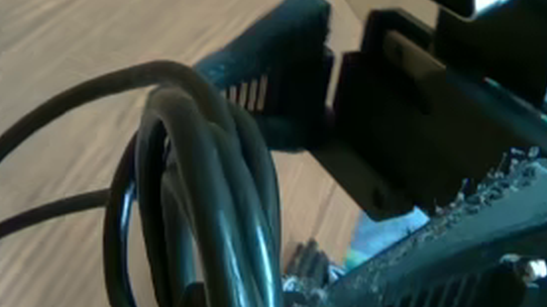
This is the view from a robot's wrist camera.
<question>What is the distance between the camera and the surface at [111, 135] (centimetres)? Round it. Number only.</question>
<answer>48</answer>
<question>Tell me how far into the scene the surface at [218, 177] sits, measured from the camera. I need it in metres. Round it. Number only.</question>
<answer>0.08</answer>
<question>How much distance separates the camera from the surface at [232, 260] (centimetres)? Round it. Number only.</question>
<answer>8</answer>
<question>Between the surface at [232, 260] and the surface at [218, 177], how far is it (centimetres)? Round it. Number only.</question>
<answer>1</answer>
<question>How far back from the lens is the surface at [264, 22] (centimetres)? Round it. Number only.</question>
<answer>24</answer>
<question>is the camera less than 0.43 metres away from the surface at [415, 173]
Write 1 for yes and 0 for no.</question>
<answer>1</answer>
